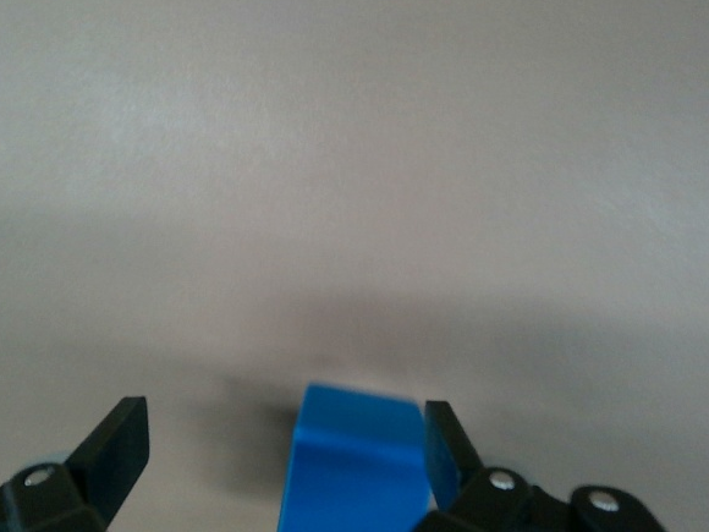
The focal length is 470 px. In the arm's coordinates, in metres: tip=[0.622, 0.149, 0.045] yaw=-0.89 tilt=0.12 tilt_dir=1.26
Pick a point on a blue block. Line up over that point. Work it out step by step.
Blue block: at (357, 458)
Spot straight below the gripper: (303, 373)
Offset right in the picture ≈ 0.023 m
Offset up in the picture ≈ -0.016 m
Picture right, in the arm's axes = (cos(yaw), sin(yaw)) = (cos(-0.89), sin(-0.89)) = (0.629, -0.777)
Picture up, in the arm's axes = (-sin(yaw), cos(yaw)) = (0.777, 0.629)
Move = offset right × picture right + offset up × picture up = 0.023 × (0.629, -0.777) + (-0.016) × (0.777, 0.629) = (0.002, -0.028) m
Goal = tip + move = (0.622, 0.149) + (0.002, -0.028) = (0.624, 0.121) m
Distance to move = √(0.002² + (-0.028)²) = 0.028 m
Lined up already (within 0.02 m)? 0.028 ≥ 0.02, so no
